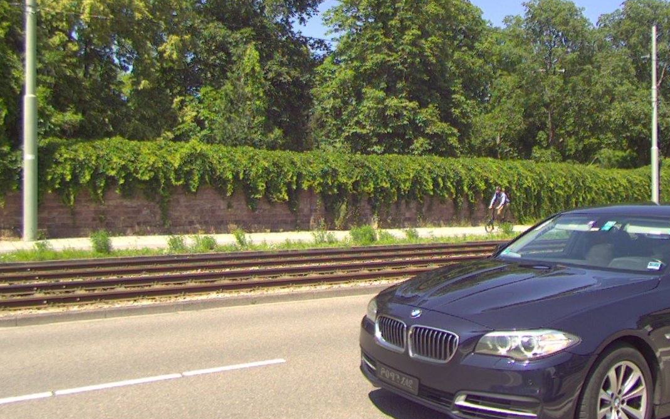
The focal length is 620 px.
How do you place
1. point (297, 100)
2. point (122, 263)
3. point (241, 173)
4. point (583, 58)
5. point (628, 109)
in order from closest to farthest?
point (122, 263) → point (241, 173) → point (297, 100) → point (628, 109) → point (583, 58)

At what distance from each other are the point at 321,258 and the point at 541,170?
18.9m

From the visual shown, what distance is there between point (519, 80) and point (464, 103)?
20.4m

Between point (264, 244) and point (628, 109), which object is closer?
point (264, 244)

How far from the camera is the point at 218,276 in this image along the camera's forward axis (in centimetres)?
1163

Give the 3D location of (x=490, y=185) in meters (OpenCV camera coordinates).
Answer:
(7.10, -1.09, 28.36)

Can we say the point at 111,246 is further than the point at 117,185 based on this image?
No

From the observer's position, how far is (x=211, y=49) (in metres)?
30.9

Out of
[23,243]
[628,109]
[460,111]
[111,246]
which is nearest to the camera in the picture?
[111,246]

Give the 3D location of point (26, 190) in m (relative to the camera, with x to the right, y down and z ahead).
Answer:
(-8.93, -0.52, 17.71)

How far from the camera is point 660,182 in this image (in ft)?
116

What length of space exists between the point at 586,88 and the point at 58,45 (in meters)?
31.2

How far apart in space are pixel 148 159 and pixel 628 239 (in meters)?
16.8

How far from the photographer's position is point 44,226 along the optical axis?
18.7 meters

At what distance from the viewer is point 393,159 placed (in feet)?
83.4

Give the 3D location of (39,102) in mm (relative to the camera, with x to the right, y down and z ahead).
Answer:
(-9327, -3243, 19194)

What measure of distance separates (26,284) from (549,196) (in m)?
26.0

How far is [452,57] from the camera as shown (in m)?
32.0

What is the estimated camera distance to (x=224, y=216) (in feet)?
71.2

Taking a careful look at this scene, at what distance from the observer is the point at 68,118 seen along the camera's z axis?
2080 centimetres

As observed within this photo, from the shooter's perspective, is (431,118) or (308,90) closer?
(431,118)

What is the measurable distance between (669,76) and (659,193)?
2051 centimetres

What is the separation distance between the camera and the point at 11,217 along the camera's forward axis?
1816 cm
